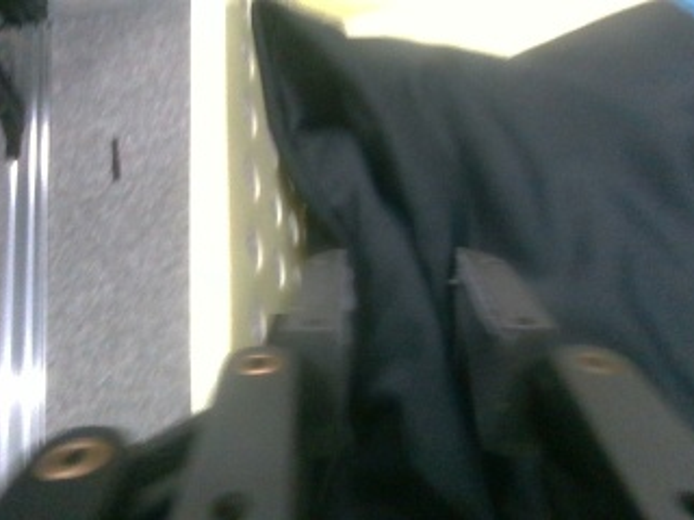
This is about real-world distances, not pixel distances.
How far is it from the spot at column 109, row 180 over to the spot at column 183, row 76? ~27 cm.
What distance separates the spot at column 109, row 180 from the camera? ~96 cm.
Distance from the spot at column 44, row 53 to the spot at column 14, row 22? ~11 cm.
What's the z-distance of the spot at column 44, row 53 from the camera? ~105 cm.
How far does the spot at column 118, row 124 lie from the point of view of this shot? ~99 cm.
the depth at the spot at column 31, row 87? ~102 cm.
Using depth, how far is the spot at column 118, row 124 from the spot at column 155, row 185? ~17 cm.
